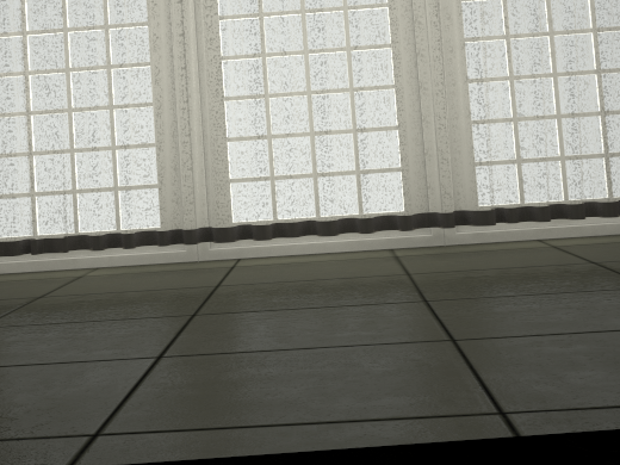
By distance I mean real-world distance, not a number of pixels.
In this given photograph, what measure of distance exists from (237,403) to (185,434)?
0.63 ft

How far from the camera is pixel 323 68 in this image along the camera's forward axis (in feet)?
12.9

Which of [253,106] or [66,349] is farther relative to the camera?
[253,106]

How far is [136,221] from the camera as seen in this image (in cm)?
405

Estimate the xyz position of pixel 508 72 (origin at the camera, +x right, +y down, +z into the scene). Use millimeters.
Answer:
(745, -600, 3948)

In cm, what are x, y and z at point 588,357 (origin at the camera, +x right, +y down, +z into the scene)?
(51, 22, 201)

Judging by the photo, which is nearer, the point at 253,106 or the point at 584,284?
the point at 584,284

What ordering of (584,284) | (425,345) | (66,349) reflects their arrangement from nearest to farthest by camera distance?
1. (425,345)
2. (66,349)
3. (584,284)

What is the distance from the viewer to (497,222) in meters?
4.07

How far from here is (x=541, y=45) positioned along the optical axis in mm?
3920

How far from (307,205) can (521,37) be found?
104 centimetres

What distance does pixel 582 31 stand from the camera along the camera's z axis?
4.00 meters

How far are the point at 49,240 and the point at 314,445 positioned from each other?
2.72 metres

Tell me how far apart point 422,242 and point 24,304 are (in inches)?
66.6

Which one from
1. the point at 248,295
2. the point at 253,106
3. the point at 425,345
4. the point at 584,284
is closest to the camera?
the point at 425,345

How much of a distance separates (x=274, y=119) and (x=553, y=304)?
1.67 metres

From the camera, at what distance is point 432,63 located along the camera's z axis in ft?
12.9

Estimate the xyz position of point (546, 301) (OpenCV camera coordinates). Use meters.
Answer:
(0.59, 0.17, 2.71)

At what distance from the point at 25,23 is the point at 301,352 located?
2.29 metres

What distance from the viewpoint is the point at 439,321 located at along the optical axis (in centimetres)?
250

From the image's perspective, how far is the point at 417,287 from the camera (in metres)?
3.11

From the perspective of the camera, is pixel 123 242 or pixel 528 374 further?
pixel 123 242

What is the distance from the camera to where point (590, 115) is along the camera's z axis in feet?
13.2
